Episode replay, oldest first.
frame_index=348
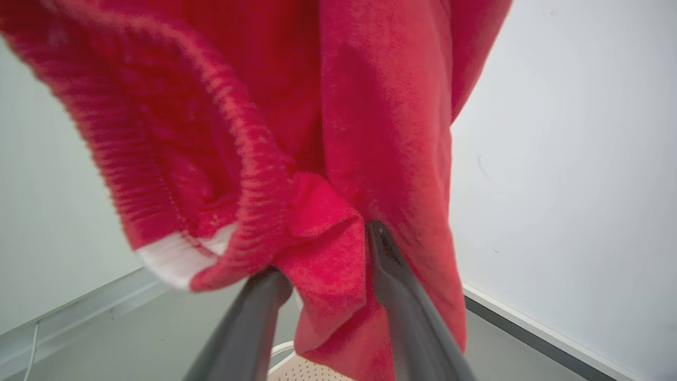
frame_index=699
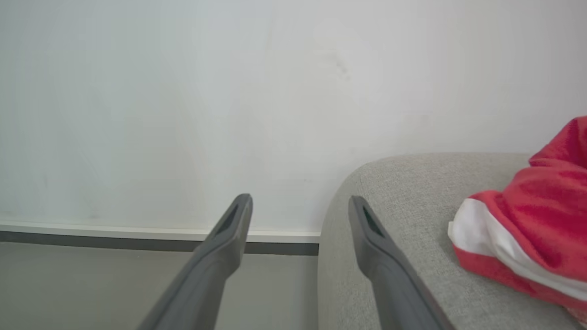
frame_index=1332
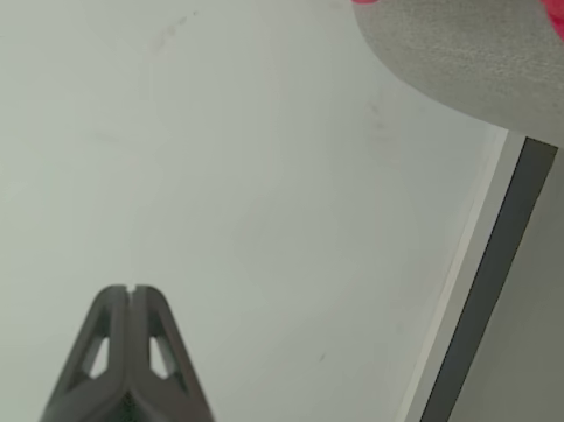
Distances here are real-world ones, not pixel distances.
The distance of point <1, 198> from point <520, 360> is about 61.2 cm.
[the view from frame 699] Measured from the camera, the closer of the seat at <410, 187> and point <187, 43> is the seat at <410, 187>.
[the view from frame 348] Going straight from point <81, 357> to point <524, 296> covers 91.1 cm.
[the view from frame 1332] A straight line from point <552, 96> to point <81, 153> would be 41.2 cm long.
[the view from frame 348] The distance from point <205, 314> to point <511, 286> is 67.6 cm.
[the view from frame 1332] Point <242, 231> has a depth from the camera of 62.5 cm.
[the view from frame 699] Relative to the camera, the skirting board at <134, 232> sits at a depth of 57.0 cm.
